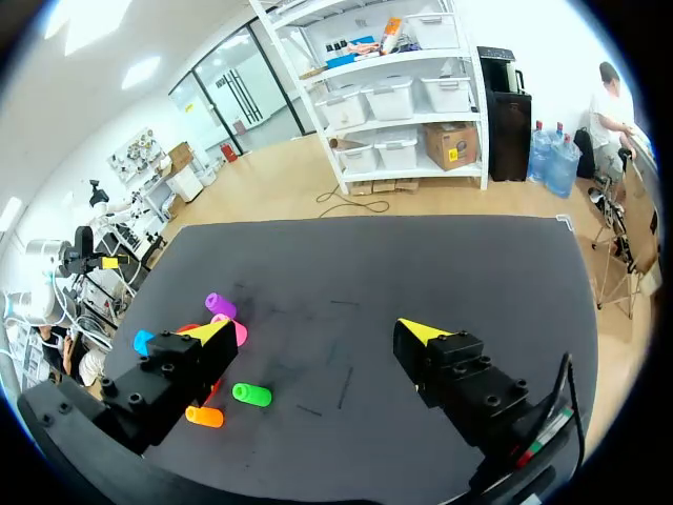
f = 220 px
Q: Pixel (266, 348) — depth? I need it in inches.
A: I'd estimate 12.1 inches.
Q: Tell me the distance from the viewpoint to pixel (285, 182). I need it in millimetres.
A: 2385 millimetres.
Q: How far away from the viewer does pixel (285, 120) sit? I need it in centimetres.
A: Looks like 347.5 centimetres.
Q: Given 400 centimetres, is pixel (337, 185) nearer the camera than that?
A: Yes.
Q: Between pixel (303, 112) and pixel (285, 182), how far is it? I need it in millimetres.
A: roughly 1762 millimetres
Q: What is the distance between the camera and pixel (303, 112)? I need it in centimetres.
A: About 323.7 centimetres.
